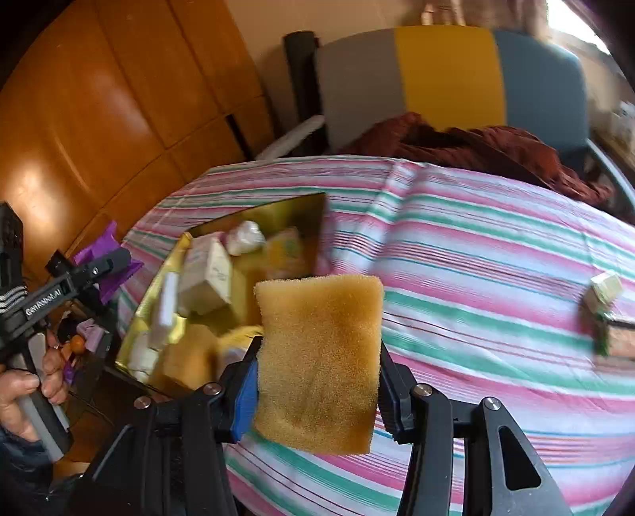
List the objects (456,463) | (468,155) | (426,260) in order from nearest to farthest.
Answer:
(456,463) → (426,260) → (468,155)

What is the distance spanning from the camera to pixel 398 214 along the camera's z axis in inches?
12.90

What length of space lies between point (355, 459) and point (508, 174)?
525 millimetres

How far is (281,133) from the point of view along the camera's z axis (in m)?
1.369

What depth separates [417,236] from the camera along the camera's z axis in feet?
0.932

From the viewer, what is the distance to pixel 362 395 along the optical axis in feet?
0.267

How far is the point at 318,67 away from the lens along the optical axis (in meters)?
0.760

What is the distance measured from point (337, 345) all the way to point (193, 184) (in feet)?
3.012

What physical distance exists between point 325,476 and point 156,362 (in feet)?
0.756

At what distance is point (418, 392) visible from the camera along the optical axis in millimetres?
70

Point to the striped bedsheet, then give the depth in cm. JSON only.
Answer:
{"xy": [476, 246], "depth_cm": 24.8}

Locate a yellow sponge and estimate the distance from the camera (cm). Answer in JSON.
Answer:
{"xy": [318, 365], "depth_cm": 8.9}

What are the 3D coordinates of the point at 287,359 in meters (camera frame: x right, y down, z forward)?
(-0.011, 0.032, 0.093)

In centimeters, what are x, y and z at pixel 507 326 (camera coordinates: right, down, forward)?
(18.6, 4.6, 18.1)

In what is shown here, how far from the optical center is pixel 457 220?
28.1cm

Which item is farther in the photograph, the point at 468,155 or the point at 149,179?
the point at 149,179

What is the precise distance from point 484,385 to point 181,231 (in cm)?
64.5

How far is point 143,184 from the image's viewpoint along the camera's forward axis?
780mm

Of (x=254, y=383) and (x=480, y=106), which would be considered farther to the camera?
(x=480, y=106)
